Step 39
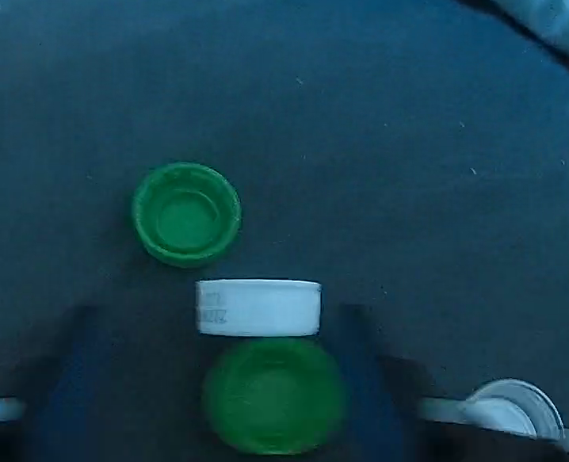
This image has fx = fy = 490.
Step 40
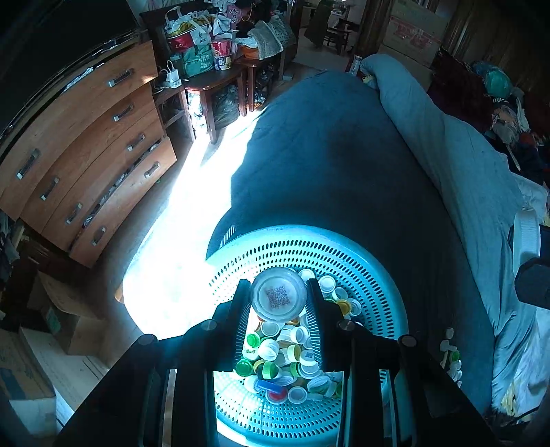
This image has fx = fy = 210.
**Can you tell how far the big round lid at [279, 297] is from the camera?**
113 millimeters

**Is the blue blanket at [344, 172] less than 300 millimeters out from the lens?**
No

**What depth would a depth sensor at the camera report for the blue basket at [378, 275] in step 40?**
310 millimeters

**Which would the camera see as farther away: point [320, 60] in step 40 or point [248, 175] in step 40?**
Point [320, 60] in step 40

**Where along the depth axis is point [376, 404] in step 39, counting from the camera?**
95 millimeters

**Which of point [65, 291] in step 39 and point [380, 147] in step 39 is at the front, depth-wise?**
Point [65, 291] in step 39

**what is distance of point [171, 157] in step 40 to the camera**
1016 millimeters

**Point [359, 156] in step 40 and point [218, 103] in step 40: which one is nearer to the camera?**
Point [359, 156] in step 40

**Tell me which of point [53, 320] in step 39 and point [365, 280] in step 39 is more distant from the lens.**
Point [365, 280] in step 39

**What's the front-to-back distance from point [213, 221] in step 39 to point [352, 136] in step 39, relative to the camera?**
34 millimeters

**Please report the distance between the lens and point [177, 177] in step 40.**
1057 millimeters

